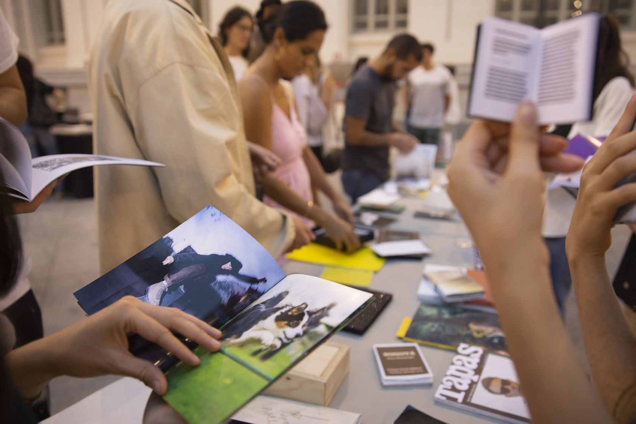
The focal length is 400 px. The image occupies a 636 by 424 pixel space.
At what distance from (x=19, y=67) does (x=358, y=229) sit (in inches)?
150

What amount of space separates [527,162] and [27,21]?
7375 mm

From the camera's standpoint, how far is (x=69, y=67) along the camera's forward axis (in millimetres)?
9527

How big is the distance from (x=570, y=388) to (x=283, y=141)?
61.6 inches

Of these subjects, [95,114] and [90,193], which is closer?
[95,114]

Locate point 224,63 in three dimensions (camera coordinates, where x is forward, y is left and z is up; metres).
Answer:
(1.08, 0.25, 0.40)

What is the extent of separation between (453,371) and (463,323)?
0.25m

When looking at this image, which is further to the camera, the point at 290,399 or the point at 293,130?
the point at 293,130

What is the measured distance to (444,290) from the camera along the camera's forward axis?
128 centimetres

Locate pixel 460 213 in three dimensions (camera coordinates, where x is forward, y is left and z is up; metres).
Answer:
(0.44, -0.16, 0.00)

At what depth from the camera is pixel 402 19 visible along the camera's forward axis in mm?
9627

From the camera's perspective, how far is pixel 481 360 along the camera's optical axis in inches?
38.4

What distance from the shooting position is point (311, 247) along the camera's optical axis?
1.74 metres

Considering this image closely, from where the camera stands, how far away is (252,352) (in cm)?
51

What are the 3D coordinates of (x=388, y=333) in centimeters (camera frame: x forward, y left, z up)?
(114, -20, -34)

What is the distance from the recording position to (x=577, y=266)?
0.60 metres

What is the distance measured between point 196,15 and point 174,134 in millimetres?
336

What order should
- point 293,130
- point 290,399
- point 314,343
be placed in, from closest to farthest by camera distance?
1. point 314,343
2. point 290,399
3. point 293,130

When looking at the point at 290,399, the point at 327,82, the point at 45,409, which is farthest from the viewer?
the point at 327,82

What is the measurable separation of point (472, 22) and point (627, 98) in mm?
7756

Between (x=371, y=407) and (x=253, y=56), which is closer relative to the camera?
(x=371, y=407)

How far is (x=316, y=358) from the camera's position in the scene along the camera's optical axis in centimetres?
91

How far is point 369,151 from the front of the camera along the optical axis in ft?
9.35
